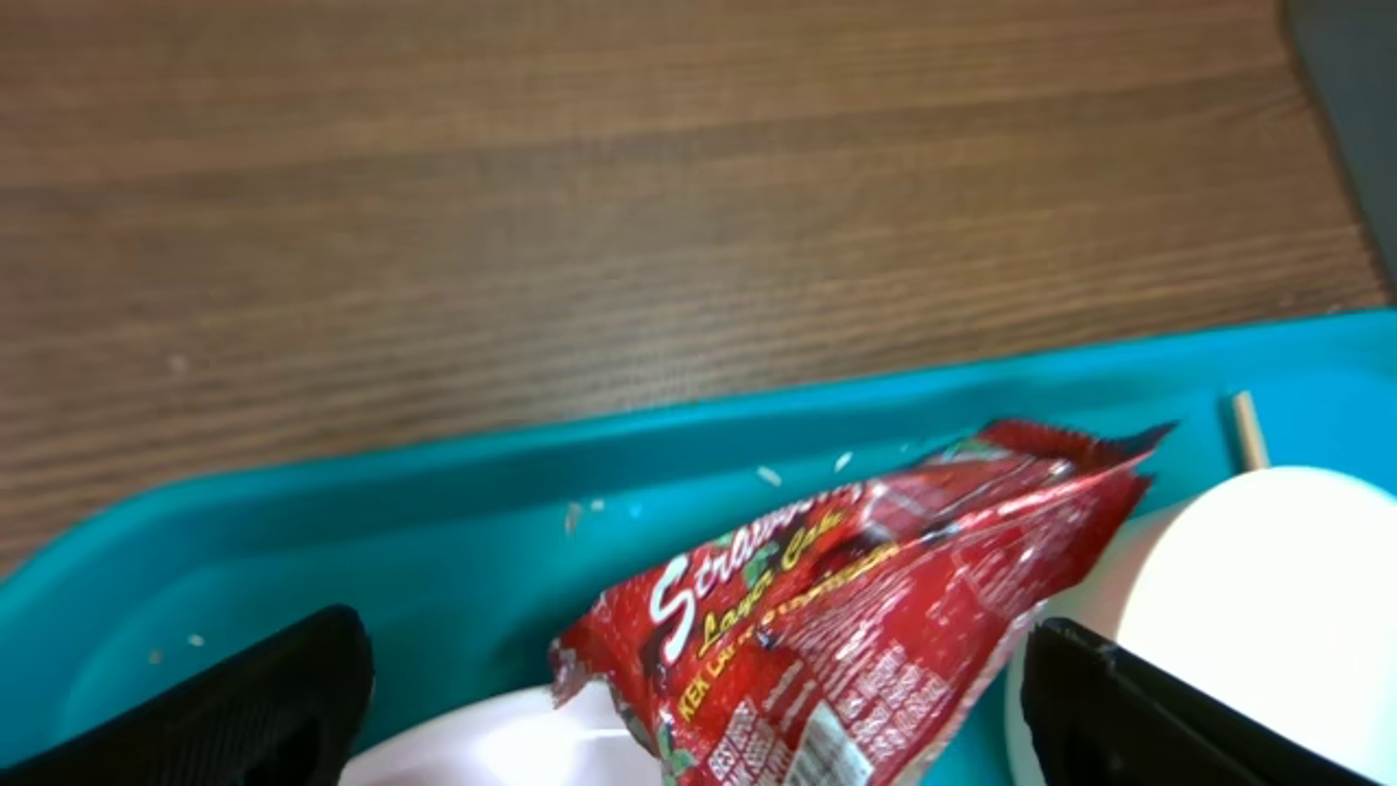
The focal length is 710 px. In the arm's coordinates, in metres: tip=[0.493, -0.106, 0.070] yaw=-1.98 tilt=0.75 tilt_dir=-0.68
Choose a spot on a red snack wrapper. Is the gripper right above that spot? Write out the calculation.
Red snack wrapper: pixel (797, 653)
Where the gripper would land: (656, 633)
Offset right in the image ~ 0.026 m
Offset up in the image ~ -0.003 m
Image right, in the arm's axes = (cos(yaw), sin(yaw)) = (cos(-1.98), sin(-1.98)) = (-0.398, -0.917)
Image up, in the arm's axes = (-sin(yaw), cos(yaw)) = (0.917, -0.398)
Move = offset right * image right + offset up * image up = 0.026 * (-0.398, -0.917) + (-0.003) * (0.917, -0.398) = (-0.013, -0.023) m
Target = tip + move = (0.493, -0.106) + (-0.013, -0.023) = (0.480, -0.129) m
Distance to move = sqrt((-0.013)**2 + (-0.023)**2) = 0.026 m
Lined up (within 0.02 m)? 0.026 >= 0.02, so no
